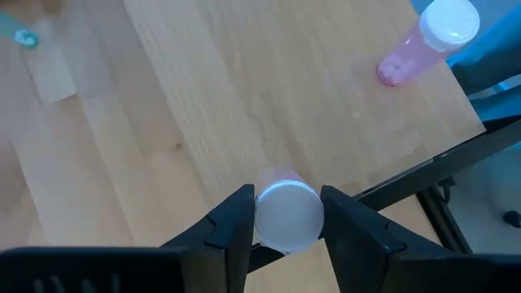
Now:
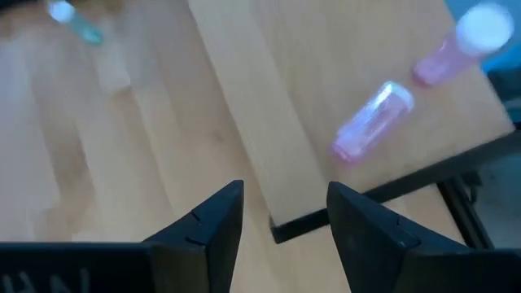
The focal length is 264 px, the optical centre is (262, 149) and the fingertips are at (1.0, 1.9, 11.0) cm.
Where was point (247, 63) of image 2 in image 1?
[193, 64]
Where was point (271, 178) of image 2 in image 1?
[222, 190]
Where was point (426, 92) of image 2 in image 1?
[392, 92]
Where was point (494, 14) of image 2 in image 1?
[458, 5]
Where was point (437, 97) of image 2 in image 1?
[403, 97]
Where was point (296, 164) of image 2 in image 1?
[253, 176]
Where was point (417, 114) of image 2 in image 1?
[383, 116]
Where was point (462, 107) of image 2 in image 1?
[430, 108]
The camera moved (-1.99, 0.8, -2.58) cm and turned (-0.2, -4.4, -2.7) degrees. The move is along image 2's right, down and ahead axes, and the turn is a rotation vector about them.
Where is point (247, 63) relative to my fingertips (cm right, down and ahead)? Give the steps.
In image 1: (193, 64)
Lens distortion: small
With the camera's turn undone = (193, 64) rotated by (0.2, 4.4, 2.7) degrees = (218, 62)
Shift in x = 218 − 247 = -29 px
Pixels from centre = 218 − 262 = -44 px
Depth = (focal length × move right − pixels from centre × move ahead) ÷ shift = (264 × (-1.99) − (-44) × (-2.58)) ÷ (-29) = (-525.36 − 113.52) ÷ (-29) = -638.88 ÷ (-29) = 22.0 cm
Right of the camera = (x − centre x) × depth ÷ focal length = (247 − 262) × 22.0 ÷ 264 = -1.2 cm
Down from the camera = (y − centre y) × depth ÷ focal length = (63 − 149) × 22.0 ÷ 264 = -7.2 cm
From the fingertips = (right, down, depth) − fingertips = (-1.2, -7.2, 22.0) − (1.0, 1.9, 11.0) = (-2.2, -9.1, 11.0) cm
Is that point where the fingertips would close? no
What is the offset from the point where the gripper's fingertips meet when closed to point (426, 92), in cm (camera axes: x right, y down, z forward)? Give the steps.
In image 1: (392, 92)
Lens distortion: small
With the camera's turn undone = (392, 92) rotated by (0.2, 4.4, 2.7) degrees = (421, 96)
Shift in x = 421 − 426 = -5 px, too small to triangulate
Estimated depth ≈ 20.8 cm
Right of the camera = (x − centre x) × depth ÷ focal length = (426 − 262) × 20.8 ÷ 264 = 12.9 cm
Down from the camera = (y − centre y) × depth ÷ focal length = (92 − 149) × 20.8 ÷ 264 = -4.5 cm
From the fingertips = (right, down, depth) − fingertips = (12.9, -4.5, 20.8) − (1.0, 1.9, 11.0) = (11.9, -6.4, 9.8) cm
Is that point where the fingertips would close? no
